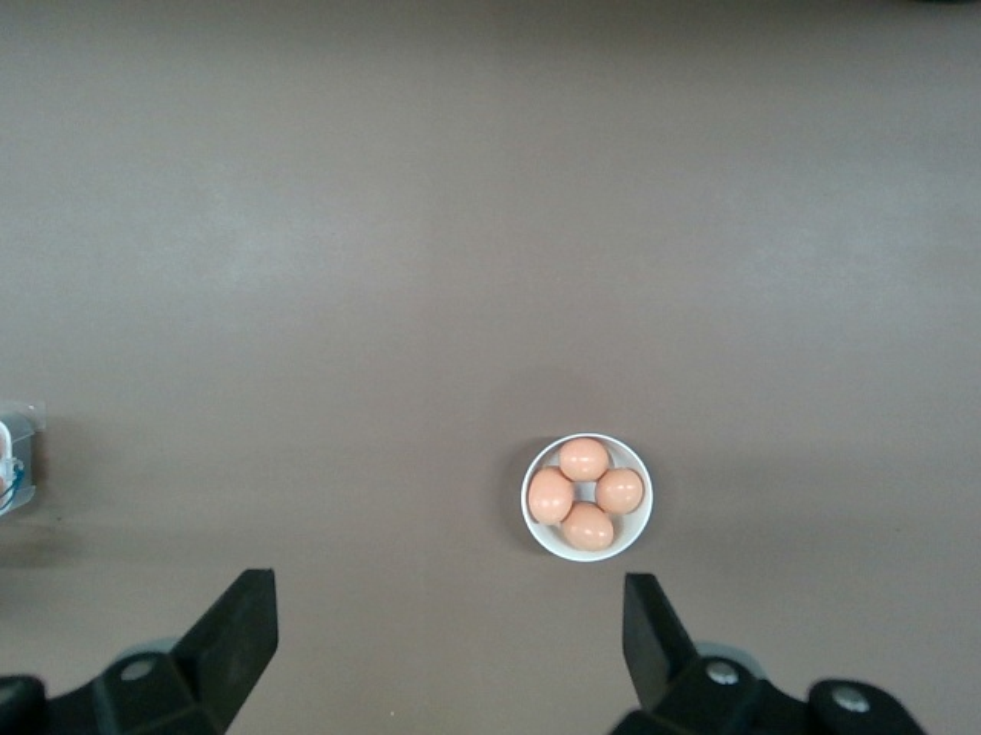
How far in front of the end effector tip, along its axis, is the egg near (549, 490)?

36.5cm

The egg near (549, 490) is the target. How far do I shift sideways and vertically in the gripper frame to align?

Right by 6.4cm / down by 9.3cm

